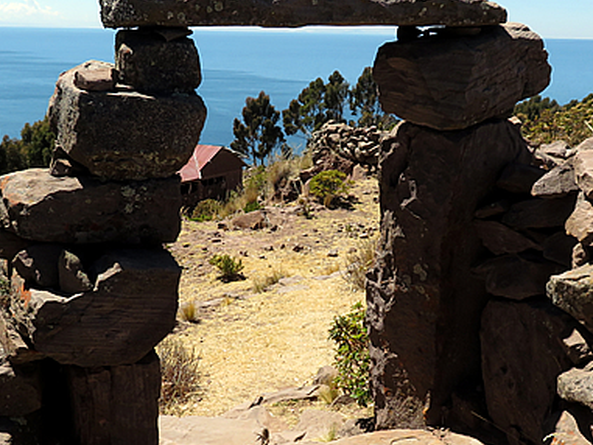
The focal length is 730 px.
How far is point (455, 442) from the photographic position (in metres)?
6.25

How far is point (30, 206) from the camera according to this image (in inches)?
194

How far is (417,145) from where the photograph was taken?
631cm

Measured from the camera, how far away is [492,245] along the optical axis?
20.4 ft

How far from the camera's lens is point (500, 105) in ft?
20.5

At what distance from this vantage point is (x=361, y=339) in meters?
8.04

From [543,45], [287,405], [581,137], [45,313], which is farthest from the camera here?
[581,137]

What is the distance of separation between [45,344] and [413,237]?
127 inches

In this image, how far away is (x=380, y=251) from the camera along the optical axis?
22.6ft

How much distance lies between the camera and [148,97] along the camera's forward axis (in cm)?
485

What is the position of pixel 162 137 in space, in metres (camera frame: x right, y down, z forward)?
(-0.90, -0.56, 4.92)

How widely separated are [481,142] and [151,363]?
3.28 m

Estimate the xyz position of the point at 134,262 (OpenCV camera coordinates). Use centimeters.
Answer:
(-109, 27, 488)

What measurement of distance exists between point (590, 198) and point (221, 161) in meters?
22.1

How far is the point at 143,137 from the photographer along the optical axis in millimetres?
4875

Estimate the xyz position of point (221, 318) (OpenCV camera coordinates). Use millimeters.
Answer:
(-1154, 1481, 11087)

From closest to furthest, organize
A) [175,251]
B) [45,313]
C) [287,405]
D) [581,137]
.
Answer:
[45,313], [287,405], [581,137], [175,251]

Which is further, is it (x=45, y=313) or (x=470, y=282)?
(x=470, y=282)

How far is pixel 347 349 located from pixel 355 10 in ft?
13.4

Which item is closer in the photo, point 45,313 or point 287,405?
point 45,313

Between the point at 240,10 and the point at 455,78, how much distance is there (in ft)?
6.13

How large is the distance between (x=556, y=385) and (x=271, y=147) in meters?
43.8

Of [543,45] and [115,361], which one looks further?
[543,45]
